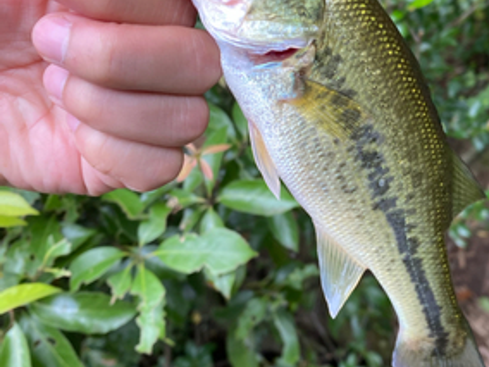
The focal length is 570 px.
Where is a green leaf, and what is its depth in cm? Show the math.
Location: (83, 312)
Opposite edges: (31, 309), (133, 316)
Size in pixels = √((133 − 31)² + (316 − 309)²) = 102 px
Actual size ≈ 5.0 cm
Distance = focal length × actual size ÷ size in pixels = 570 × 5.0 ÷ 102 = 27.9 cm
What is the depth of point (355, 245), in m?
0.26
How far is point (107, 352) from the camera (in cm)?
36.7
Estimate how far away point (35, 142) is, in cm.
24.5
